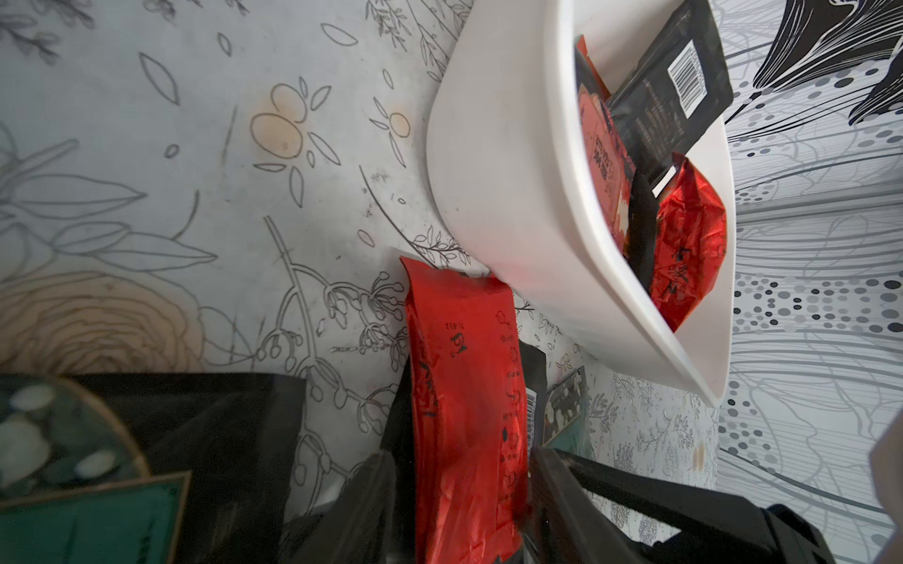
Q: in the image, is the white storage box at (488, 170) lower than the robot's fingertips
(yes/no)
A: No.
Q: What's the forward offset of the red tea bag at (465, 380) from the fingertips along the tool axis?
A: 0.7 in.
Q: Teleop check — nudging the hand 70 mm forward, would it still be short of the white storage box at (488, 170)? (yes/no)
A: No.
